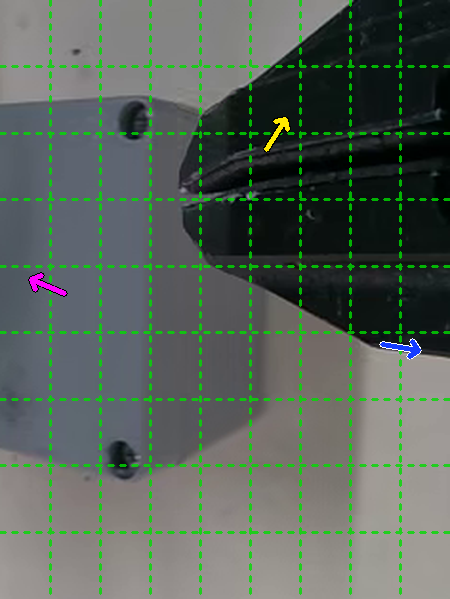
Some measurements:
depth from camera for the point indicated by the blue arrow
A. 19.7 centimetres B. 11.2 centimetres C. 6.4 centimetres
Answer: C
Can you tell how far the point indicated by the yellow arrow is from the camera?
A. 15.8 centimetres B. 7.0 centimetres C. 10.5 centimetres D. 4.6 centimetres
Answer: B
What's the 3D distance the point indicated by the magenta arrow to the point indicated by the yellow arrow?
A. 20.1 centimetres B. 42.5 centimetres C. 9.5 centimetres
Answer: C
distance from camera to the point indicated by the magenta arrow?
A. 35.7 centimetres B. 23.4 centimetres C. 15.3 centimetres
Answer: C
